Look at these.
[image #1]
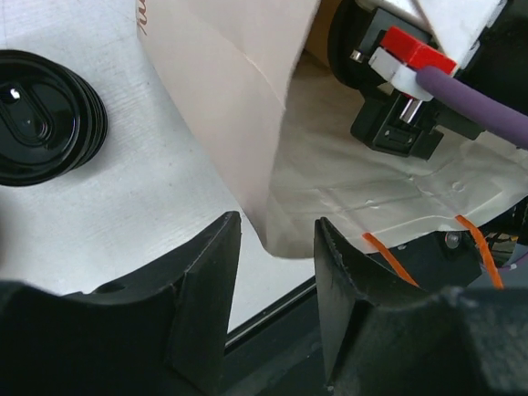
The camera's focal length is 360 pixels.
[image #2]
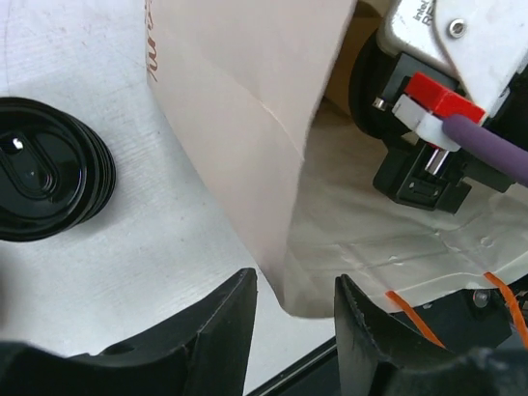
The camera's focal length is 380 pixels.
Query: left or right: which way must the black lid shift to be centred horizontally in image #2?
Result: right
